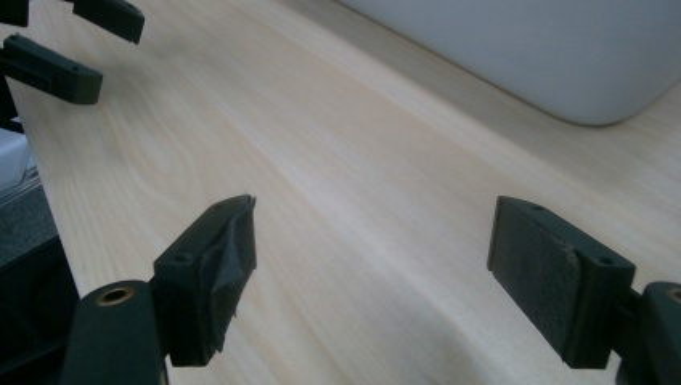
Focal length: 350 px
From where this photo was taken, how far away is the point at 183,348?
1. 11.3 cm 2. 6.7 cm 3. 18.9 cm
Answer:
2
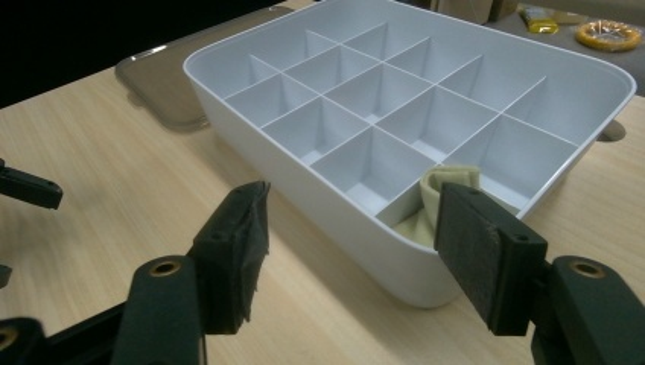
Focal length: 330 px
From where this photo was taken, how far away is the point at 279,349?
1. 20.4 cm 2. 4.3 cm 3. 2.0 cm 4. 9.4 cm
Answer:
1
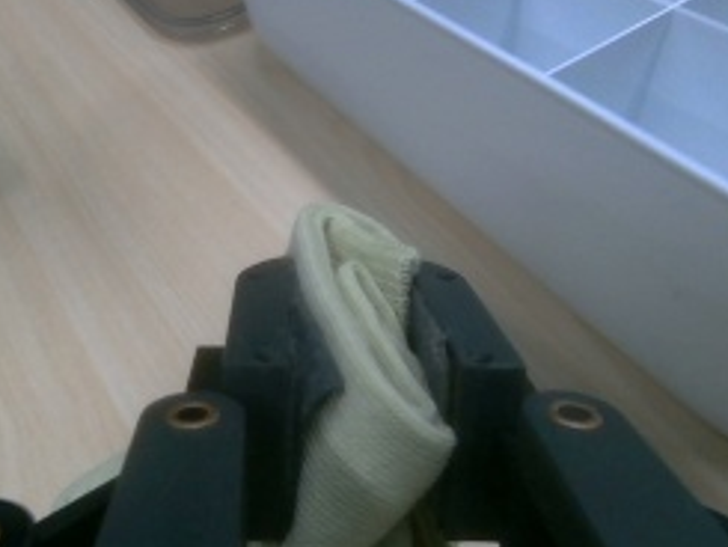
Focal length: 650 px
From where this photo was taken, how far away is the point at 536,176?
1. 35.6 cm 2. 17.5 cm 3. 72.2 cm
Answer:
2
